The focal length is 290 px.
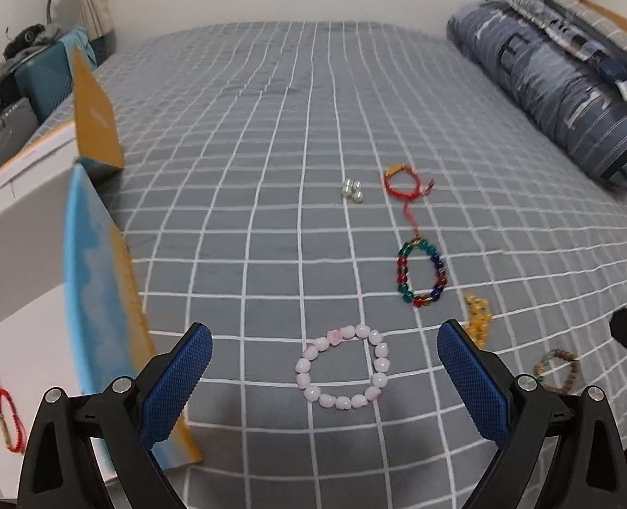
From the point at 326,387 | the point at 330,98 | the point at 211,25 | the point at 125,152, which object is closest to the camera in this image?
the point at 326,387

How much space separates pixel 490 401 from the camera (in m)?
0.062

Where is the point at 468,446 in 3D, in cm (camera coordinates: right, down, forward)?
(11.9, 15.2, 16.1)

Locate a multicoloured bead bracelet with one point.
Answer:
(421, 275)

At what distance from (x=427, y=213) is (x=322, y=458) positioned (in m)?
0.271

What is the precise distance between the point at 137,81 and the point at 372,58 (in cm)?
70.3

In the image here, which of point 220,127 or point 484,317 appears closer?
point 484,317

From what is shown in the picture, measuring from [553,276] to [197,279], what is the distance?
40.1cm

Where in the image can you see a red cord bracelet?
(402, 182)

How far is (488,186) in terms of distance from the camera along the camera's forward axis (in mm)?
350

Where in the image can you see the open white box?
(25, 316)

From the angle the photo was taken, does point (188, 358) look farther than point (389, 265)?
No

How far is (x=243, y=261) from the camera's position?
260 mm

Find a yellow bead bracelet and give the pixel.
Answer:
[478,319]

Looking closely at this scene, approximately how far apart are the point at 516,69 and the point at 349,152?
67.7cm

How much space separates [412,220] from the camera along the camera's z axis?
300 mm

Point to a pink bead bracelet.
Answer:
[343, 367]

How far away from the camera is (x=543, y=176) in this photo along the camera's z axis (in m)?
0.387

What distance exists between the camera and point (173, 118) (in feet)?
1.495

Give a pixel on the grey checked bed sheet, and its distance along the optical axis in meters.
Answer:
(256,140), 0.397 meters

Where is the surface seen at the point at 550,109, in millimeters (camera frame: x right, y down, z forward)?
(602, -370, 465)

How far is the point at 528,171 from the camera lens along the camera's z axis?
39.2 cm

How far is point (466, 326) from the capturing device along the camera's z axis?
0.745 feet
